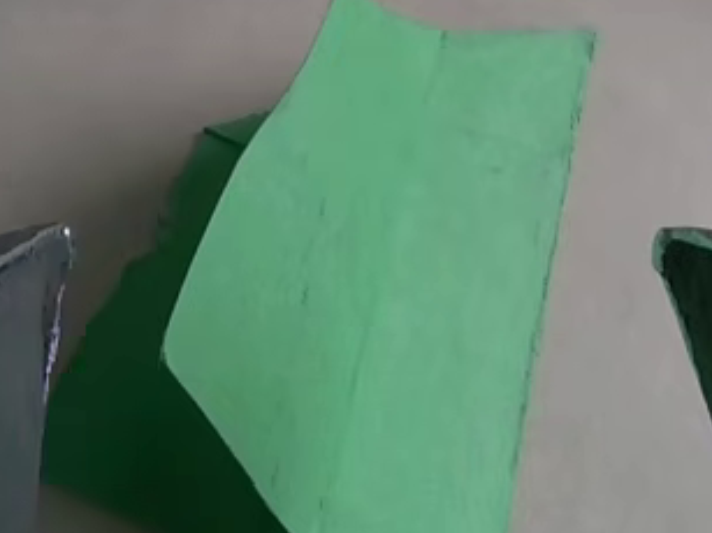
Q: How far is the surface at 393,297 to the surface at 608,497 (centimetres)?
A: about 5.0 centimetres
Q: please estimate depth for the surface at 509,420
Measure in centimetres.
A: about 16.4 centimetres
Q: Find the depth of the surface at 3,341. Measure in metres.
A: about 0.081 metres
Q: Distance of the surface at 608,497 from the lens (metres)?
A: about 0.161 metres
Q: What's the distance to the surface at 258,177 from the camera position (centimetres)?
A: about 15.6 centimetres
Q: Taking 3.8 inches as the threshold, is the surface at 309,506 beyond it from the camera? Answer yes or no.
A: yes
